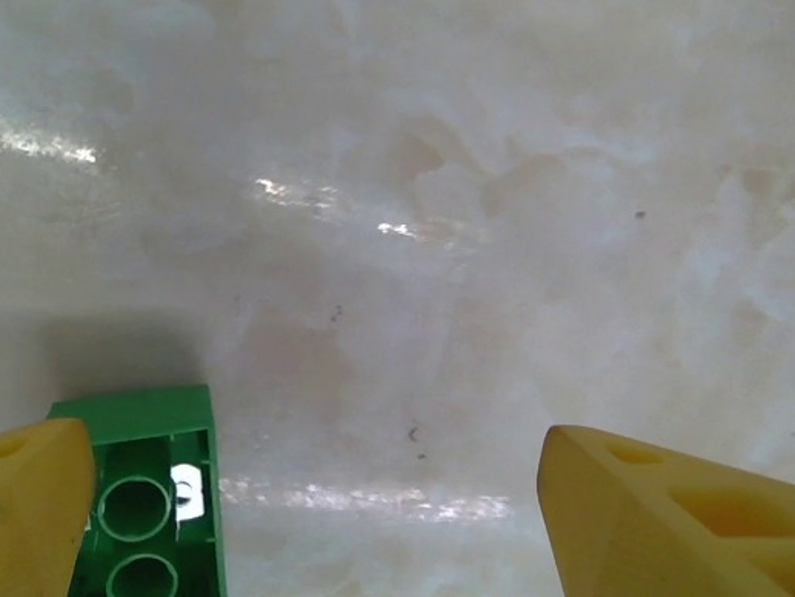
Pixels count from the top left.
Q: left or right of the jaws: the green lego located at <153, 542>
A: Left
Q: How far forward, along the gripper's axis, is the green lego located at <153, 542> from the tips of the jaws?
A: 8 mm
